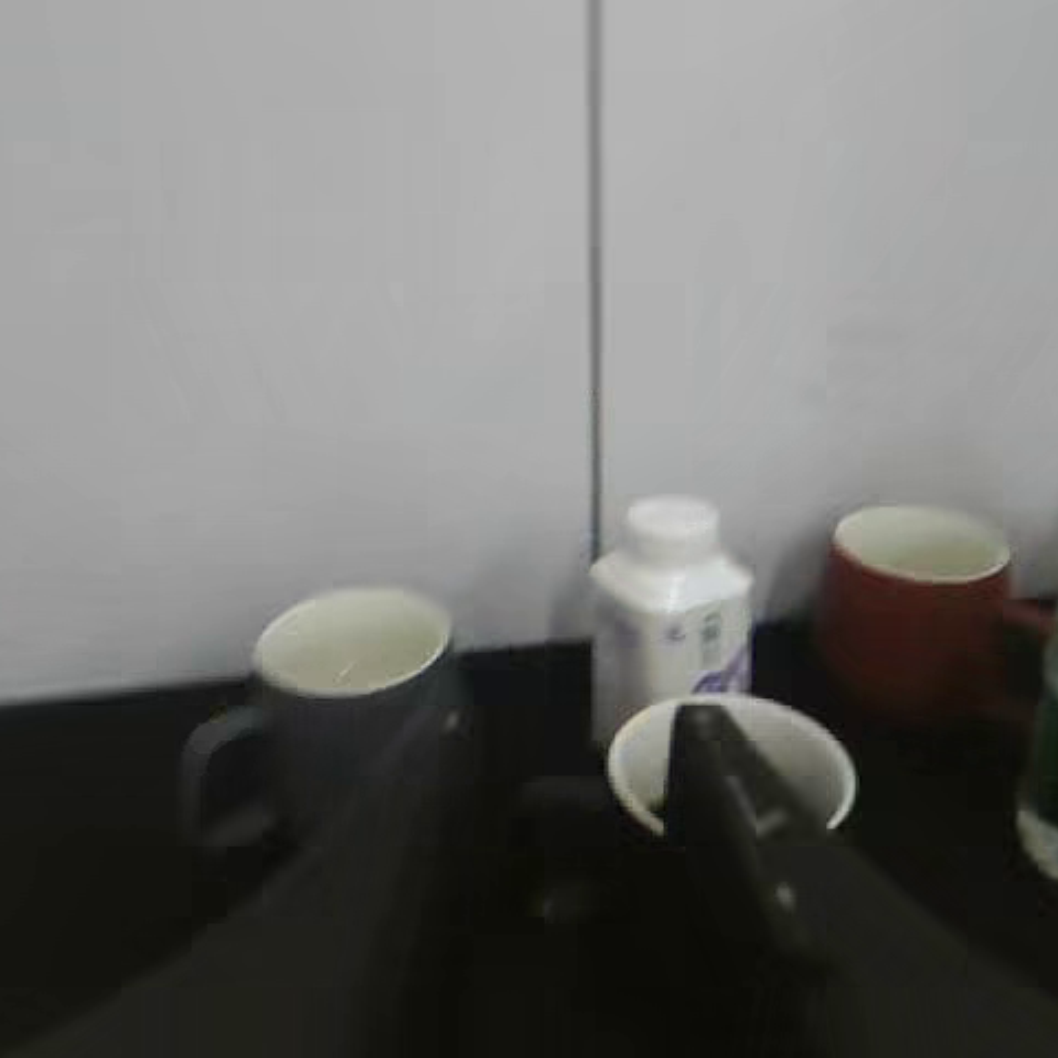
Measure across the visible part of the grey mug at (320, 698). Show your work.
Actual size ≈ 15.0 cm
Opposite edges: (185, 832), (424, 597)
Size in pixels = √((424 - 185)² + (832 - 597)²) = 335 px
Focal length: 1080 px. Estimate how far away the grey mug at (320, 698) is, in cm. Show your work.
Depth = focal length · actual size / size in pixels = 1080 · 15.0 / 335 = 48.4 cm
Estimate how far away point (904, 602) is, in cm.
56.7
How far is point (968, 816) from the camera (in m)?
0.532
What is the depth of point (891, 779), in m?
0.553
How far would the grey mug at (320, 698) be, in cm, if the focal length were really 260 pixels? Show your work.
Depth = focal length · actual size / size in pixels = 260 · 15.0 / 335 = 11.6 cm
